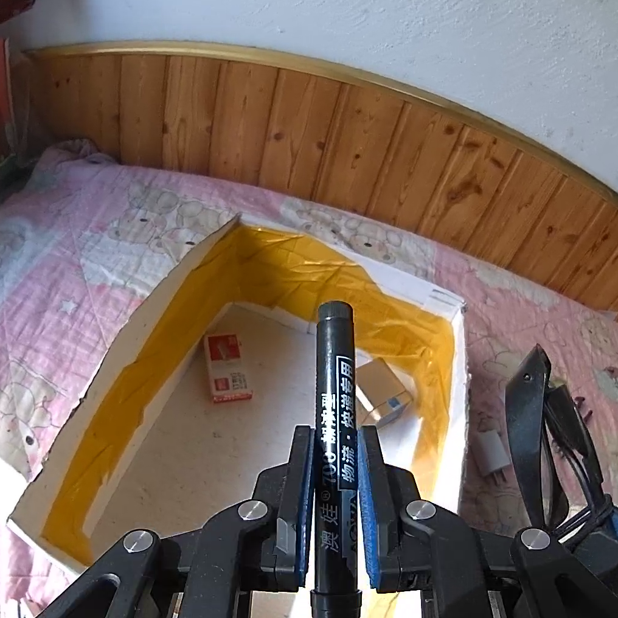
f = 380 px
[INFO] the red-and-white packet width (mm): 34
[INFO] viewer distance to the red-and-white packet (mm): 319
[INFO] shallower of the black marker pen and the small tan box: black marker pen
